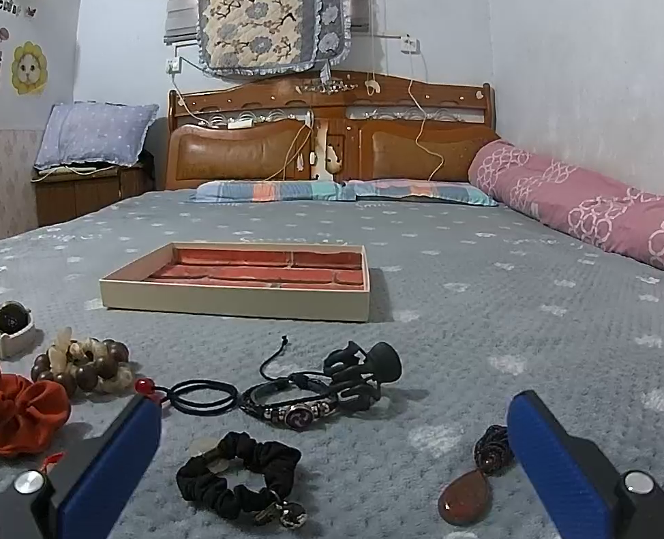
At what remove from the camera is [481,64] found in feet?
6.806

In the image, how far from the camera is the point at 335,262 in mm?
676

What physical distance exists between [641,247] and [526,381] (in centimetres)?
65.4

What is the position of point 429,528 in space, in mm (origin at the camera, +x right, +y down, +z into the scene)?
(48, 127, 174)

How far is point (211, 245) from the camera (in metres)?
0.679

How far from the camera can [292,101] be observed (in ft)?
6.946

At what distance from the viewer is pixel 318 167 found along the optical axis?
2.065 m

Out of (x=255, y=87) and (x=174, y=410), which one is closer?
(x=174, y=410)

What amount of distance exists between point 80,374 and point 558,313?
1.657 feet

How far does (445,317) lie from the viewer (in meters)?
0.459

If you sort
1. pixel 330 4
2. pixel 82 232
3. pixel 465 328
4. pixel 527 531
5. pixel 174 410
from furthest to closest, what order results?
pixel 330 4, pixel 82 232, pixel 465 328, pixel 174 410, pixel 527 531

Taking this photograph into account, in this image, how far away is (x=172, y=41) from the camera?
2.044m

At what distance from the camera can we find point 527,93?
169.4 cm

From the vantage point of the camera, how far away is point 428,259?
72.8cm

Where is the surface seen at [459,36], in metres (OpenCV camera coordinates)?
(0.721, -1.317, 2.036)

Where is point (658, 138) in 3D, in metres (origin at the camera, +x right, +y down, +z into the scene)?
(0.906, -0.364, 0.862)

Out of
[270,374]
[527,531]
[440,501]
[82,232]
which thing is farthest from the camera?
[82,232]

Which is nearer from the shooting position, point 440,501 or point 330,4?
point 440,501

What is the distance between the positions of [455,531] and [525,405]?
0.117 meters

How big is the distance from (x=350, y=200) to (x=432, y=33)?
3.941 feet

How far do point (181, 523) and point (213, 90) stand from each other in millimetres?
2324

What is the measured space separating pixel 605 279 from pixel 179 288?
2.093ft
